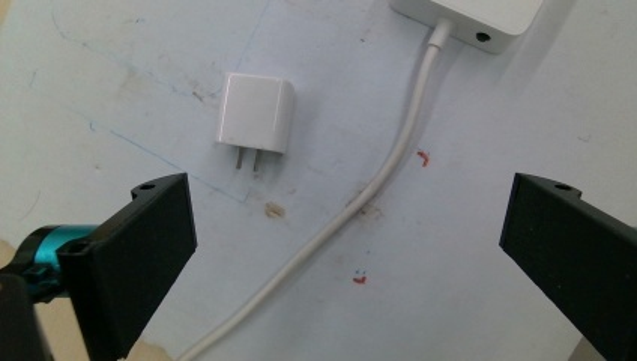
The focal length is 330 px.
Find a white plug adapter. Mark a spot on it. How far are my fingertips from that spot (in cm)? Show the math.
Where the fingertips would meet: pixel (347, 186), depth ≈ 11.2 cm
White plug adapter: pixel (257, 101), depth ≈ 21.8 cm
Ahead = object depth − fingertip depth = 21.8 − 11.2 = 10.6 cm
Right of the fingertips ≈ -5.1 cm
Down from the fingertips ≈ -5.5 cm
Straight-line distance = √(ahead² + right² + down²) = √(10.6² + (-5.1)² + (-5.5)²) = 13.0 cm
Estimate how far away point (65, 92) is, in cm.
26.4
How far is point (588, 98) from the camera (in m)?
0.209
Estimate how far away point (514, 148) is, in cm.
21.6
